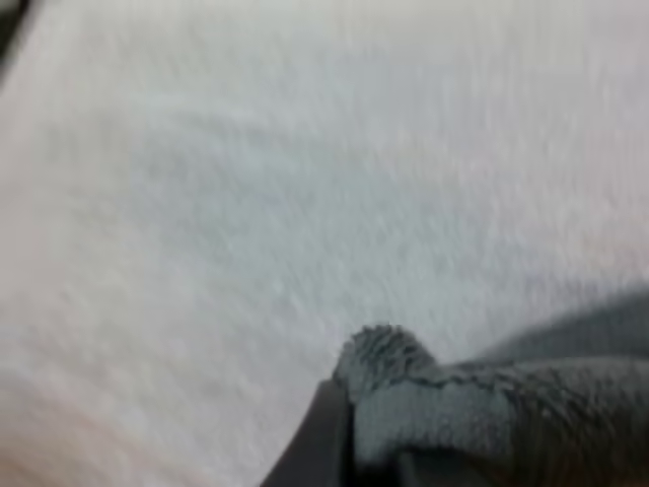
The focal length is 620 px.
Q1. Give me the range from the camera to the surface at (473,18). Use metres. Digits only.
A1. 0.457

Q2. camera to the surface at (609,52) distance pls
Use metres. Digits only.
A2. 0.415

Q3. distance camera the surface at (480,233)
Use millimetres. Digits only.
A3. 408

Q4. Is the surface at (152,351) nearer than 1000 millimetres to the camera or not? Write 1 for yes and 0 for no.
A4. 1

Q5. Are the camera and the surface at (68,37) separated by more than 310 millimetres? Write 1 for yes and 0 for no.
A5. 1

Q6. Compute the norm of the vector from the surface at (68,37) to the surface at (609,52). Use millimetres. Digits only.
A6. 468

